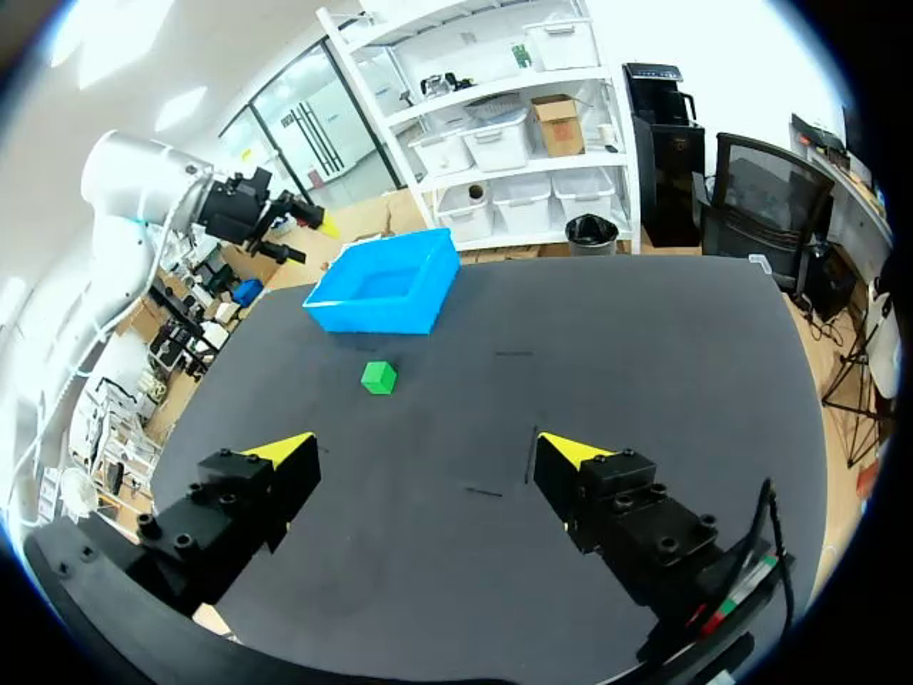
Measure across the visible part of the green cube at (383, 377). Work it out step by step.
Real size ≈ 4.5 cm
Endpoints: (361, 377), (397, 377)
Size in the image = 397 - 361 = 36 px
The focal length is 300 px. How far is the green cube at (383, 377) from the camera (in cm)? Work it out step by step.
Depth = focal length × real size / size in the image = 300 × 4.5 / 36 = 37.5 cm
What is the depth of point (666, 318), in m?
0.279
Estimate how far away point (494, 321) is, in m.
0.386
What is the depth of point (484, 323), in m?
0.391
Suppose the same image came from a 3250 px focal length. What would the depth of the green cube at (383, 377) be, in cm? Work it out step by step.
Depth = focal length × real size / size in the image = 3250 × 4.5 / 36 = 406.2 cm
